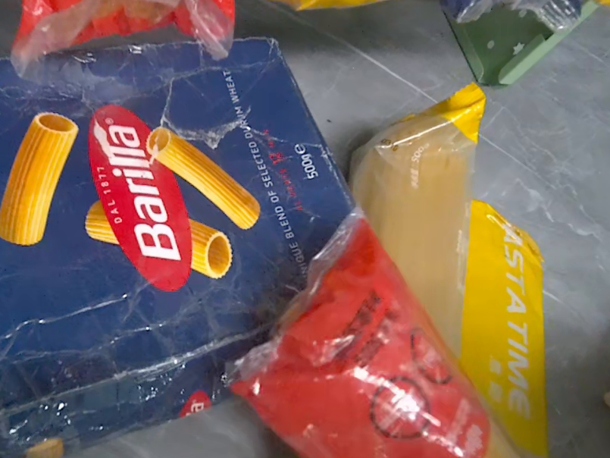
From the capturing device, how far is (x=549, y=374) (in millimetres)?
359

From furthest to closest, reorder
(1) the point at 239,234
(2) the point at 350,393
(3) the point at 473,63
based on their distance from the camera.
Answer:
(3) the point at 473,63 > (1) the point at 239,234 > (2) the point at 350,393

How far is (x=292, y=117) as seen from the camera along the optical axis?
10.38 inches

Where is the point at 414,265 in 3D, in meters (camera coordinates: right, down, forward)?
(0.052, 0.018, 0.284)

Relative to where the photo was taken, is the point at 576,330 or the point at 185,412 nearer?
the point at 185,412

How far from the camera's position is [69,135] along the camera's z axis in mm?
202

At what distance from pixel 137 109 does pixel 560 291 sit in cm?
31.4

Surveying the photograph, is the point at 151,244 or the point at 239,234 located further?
the point at 239,234

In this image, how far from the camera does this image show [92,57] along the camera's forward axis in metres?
0.216

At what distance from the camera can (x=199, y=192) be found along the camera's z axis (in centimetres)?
22.2

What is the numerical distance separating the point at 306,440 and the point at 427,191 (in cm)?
17.0

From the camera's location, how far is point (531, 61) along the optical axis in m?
0.445

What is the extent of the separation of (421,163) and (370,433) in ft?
0.570

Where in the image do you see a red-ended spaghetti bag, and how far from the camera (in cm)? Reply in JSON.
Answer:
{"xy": [365, 383], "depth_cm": 18.0}

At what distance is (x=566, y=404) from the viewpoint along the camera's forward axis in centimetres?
35.4

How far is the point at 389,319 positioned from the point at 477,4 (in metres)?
0.125

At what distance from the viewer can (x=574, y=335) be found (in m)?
0.386

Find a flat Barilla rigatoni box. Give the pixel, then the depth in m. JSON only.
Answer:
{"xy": [76, 250], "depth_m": 0.181}

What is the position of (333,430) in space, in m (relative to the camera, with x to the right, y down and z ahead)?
(0.008, 0.066, 0.181)
